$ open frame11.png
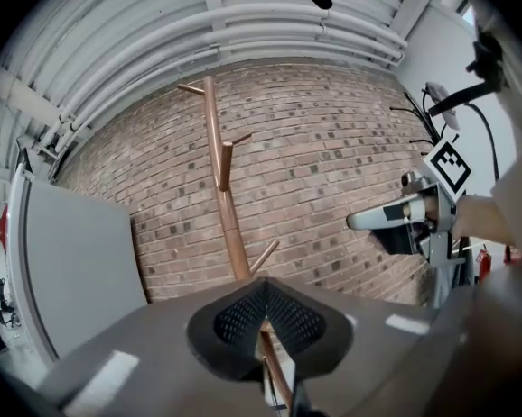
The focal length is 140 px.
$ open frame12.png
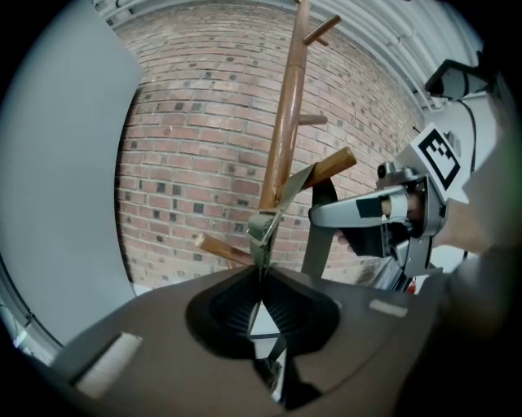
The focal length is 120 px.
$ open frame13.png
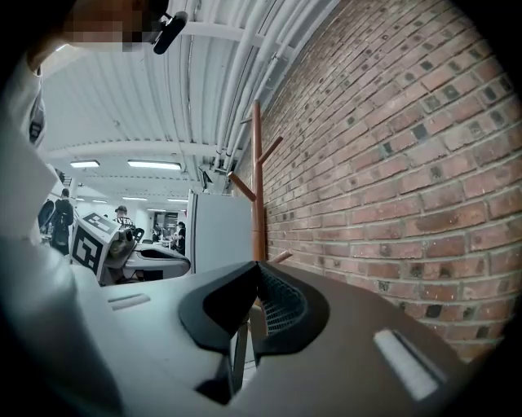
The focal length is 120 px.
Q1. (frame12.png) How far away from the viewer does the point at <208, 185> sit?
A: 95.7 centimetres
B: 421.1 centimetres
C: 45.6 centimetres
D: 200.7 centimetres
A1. C: 45.6 centimetres

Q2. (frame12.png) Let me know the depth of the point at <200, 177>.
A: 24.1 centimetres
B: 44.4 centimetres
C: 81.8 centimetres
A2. B: 44.4 centimetres

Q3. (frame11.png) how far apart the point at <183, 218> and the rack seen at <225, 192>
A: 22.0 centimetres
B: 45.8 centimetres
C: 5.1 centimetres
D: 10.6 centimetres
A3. B: 45.8 centimetres

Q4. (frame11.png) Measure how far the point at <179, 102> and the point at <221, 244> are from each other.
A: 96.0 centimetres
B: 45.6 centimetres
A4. A: 96.0 centimetres

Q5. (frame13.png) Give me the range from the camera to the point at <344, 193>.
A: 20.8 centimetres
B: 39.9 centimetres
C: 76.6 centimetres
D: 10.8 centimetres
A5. B: 39.9 centimetres

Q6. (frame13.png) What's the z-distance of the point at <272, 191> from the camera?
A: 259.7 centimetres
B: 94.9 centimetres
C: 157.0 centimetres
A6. B: 94.9 centimetres

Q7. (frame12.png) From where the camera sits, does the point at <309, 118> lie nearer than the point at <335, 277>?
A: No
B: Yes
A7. B: Yes

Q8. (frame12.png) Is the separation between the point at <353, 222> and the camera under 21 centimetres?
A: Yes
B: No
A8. A: Yes

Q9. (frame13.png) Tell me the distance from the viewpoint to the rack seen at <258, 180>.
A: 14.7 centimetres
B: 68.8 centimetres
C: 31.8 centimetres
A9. C: 31.8 centimetres

